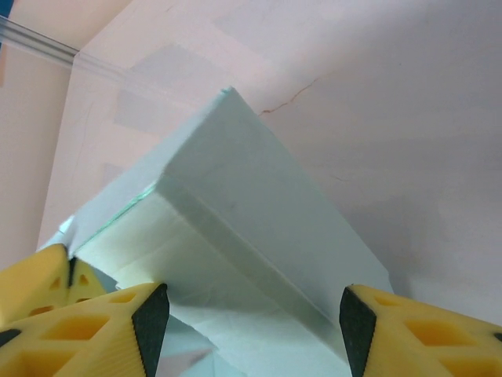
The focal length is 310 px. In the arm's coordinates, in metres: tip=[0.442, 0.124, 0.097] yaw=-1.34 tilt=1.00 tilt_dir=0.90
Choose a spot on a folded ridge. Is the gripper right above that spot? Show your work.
Folded ridge: at (249, 310)
Going straight down, the gripper lands at: (253, 298)
Gap right in the picture ≈ -0.001 m
Gap up in the picture ≈ -0.004 m
Picture right, in the arm's axes = (cos(yaw), sin(yaw)) = (cos(-1.34), sin(-1.34)) = (0.229, -0.973)
Picture up, in the arm's axes = (-sin(yaw), cos(yaw)) = (0.973, 0.229)
Move = gap right × picture right + gap up × picture up = -0.001 × (0.229, -0.973) + (-0.004) × (0.973, 0.229) = (-0.004, 0.000) m
Target = tip + move = (0.442, 0.124) + (-0.004, 0.000) = (0.438, 0.124) m
Length of the move = √((-0.004)² + 0.000²) = 0.004 m
Lined up (within 0.02 m)? 0.004 < 0.02, so yes
